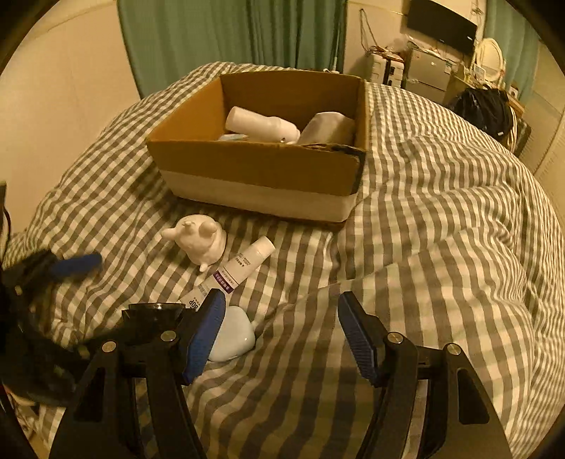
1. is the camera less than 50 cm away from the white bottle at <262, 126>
yes
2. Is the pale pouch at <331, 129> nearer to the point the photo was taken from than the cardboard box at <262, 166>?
no
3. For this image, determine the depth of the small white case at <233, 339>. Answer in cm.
16.4 cm
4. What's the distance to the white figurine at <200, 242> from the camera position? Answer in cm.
18.9 cm
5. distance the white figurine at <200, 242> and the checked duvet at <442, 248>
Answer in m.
0.209 m
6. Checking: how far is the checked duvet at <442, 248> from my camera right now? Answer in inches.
5.6 in
